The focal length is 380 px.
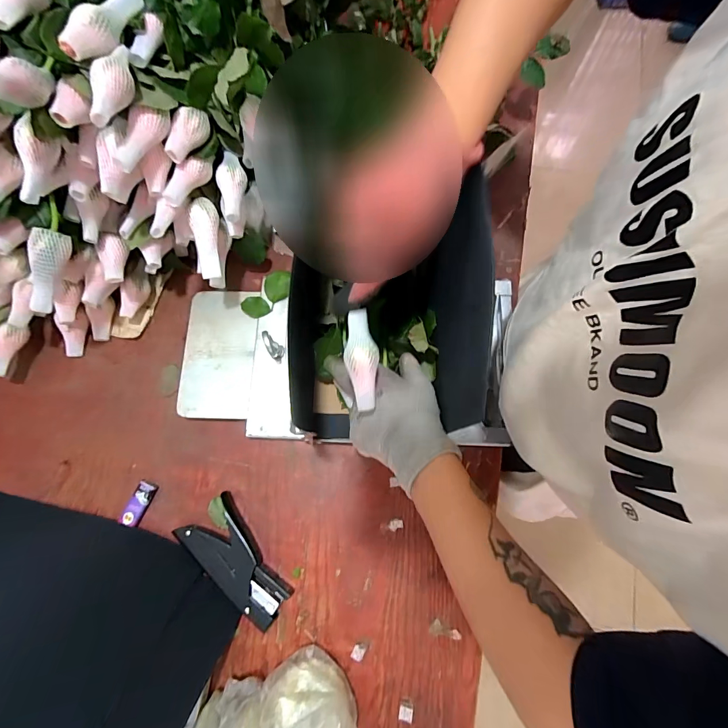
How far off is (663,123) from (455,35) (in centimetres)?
15.0

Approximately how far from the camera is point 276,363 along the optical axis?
49.2 cm

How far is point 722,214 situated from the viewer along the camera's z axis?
0.526 ft

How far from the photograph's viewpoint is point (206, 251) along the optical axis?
0.426 metres

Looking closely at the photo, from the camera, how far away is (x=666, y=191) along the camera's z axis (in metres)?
0.193

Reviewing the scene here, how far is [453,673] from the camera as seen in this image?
1.382ft

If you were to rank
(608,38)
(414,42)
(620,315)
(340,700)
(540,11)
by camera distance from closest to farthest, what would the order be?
(620,315)
(540,11)
(340,700)
(414,42)
(608,38)

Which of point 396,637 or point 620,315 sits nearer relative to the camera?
point 620,315

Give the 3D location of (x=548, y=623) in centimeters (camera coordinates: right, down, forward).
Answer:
(12.1, 17.0, 24.8)

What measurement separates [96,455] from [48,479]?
0.061 m

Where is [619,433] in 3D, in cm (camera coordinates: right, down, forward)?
(13.5, 3.7, 20.0)

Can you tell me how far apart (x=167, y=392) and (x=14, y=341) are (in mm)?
198

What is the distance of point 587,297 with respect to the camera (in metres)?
0.235

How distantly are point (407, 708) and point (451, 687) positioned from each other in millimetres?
53

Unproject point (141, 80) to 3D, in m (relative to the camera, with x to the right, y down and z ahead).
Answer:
(-0.213, -0.271, 0.363)

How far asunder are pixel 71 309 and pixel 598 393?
1.942 ft

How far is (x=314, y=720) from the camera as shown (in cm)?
34.3

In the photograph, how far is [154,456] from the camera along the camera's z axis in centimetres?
49.5

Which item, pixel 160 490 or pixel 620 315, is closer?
pixel 620 315

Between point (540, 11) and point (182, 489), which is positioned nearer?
point (540, 11)

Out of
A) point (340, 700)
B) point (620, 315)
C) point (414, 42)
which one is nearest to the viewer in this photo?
point (620, 315)

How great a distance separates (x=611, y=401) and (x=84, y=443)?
59.4 cm

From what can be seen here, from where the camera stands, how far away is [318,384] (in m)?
0.475
